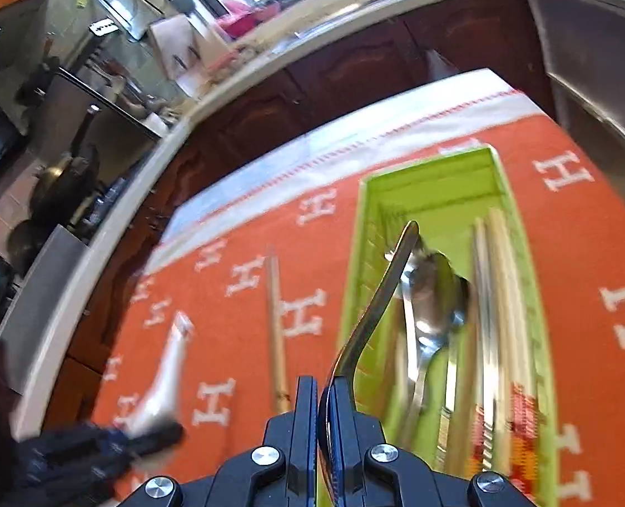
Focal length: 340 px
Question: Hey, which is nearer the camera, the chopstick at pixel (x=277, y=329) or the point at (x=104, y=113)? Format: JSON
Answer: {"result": "chopstick at pixel (x=277, y=329)"}

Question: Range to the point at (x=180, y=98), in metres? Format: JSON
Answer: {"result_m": 1.416}

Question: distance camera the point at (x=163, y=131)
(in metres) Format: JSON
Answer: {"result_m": 1.297}

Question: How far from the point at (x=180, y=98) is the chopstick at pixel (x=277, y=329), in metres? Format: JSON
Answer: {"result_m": 1.471}

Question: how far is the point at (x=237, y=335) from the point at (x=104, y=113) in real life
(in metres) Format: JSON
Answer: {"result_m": 1.273}

